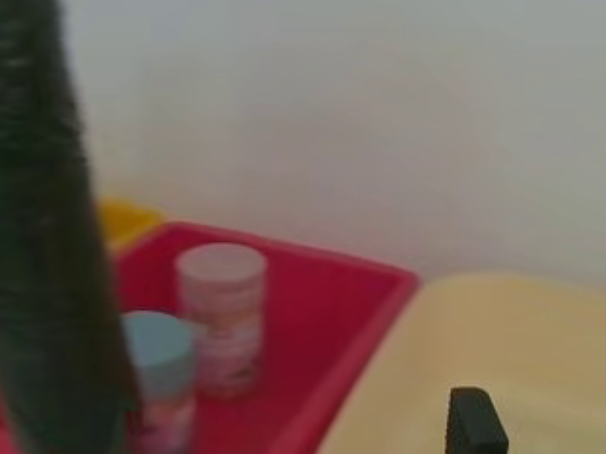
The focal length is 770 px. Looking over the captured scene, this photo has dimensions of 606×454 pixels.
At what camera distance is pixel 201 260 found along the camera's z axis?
0.42 metres

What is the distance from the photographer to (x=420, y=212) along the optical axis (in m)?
0.50

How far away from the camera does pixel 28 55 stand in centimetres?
16.0

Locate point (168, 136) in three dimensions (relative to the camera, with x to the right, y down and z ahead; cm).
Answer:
(-9.9, -6.6, 56.0)

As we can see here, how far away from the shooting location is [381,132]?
1.618 feet

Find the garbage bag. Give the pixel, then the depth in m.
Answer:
(8, 179), 0.169 m

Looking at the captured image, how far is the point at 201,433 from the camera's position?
0.41 metres

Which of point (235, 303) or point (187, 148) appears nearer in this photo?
point (235, 303)

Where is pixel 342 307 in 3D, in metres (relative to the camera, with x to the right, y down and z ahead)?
(0.024, 0.050, 0.468)

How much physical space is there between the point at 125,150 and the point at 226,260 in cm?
19.6

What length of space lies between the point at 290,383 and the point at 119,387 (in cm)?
25.0

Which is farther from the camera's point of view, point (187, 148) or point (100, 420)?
point (187, 148)

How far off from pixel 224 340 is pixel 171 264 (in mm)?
104

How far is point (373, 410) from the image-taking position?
1.141 feet

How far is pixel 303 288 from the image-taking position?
47.6 cm

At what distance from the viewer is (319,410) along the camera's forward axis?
0.32 m

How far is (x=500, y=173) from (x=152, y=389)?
25.3 cm
